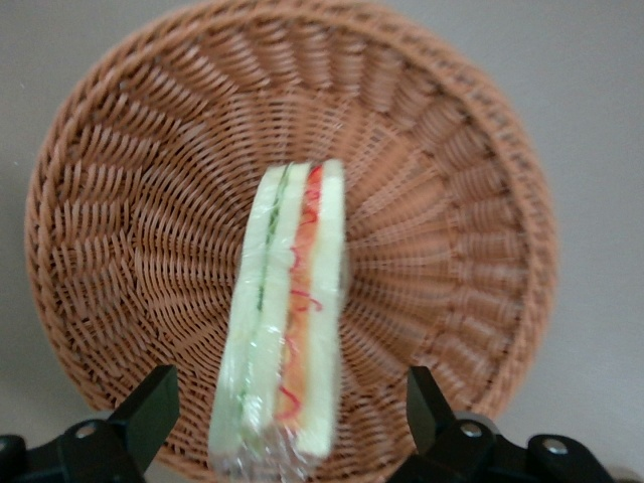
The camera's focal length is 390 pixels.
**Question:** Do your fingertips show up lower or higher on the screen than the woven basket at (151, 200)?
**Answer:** lower

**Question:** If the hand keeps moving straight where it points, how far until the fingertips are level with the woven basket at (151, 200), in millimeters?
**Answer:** 105

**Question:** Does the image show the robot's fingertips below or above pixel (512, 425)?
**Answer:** above

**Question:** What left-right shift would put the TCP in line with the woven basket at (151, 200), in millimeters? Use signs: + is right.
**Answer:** -101

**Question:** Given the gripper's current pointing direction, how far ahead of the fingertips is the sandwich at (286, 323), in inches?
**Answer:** 0.6

